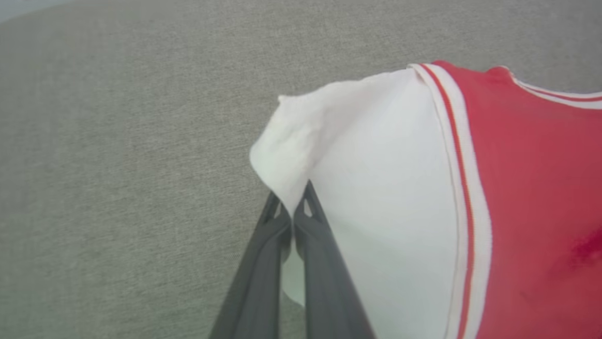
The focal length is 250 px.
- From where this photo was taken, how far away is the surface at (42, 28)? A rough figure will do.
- Around 24cm
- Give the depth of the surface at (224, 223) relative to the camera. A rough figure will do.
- Around 16cm
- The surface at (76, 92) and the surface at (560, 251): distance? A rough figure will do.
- Around 36cm
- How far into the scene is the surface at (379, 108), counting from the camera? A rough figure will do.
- Around 16cm
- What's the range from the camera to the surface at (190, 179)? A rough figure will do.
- Around 17cm
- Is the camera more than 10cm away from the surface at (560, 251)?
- Yes
